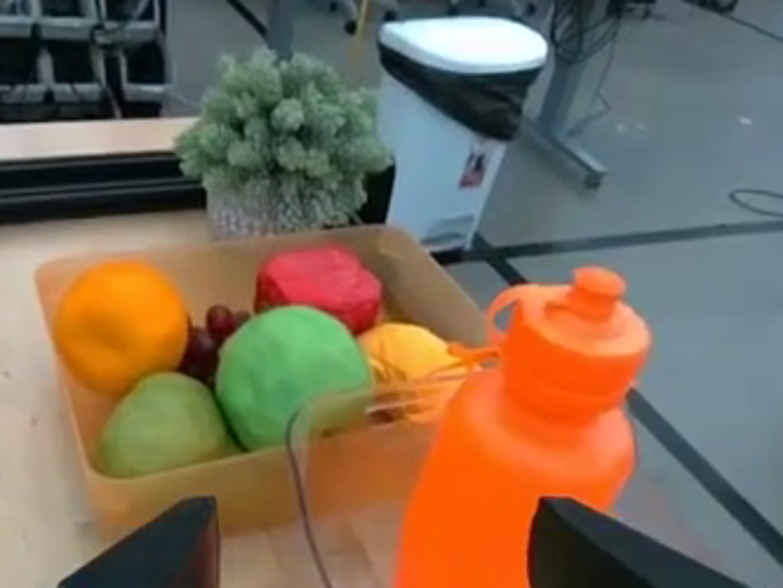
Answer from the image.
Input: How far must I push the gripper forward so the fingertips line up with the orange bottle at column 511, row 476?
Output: 6.2in
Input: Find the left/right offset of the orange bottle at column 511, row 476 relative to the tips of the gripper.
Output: Right 2.7in
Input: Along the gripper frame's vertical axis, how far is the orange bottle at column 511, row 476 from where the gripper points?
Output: Down 2.8in
